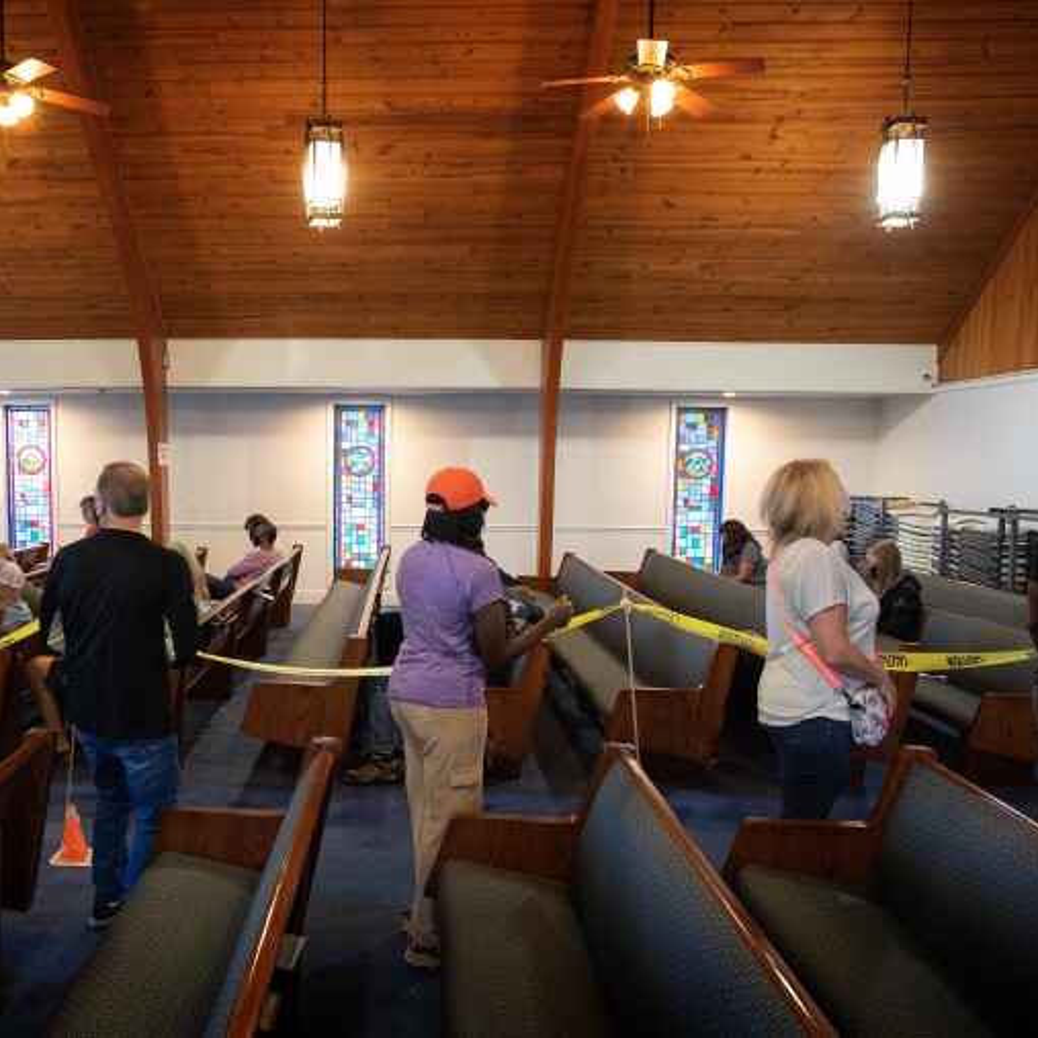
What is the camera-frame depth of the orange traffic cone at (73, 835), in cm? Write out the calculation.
Opposite edges: (73, 802), (52, 866)
True size across the view ≈ 23.9 cm
Apparent size = √((73 − 52)² + (866 − 802)²) = 67 px
Focal length ≈ 830 px
Distance = focal length × true size / apparent size = 830 × 23.9 / 67 = 296.1 cm
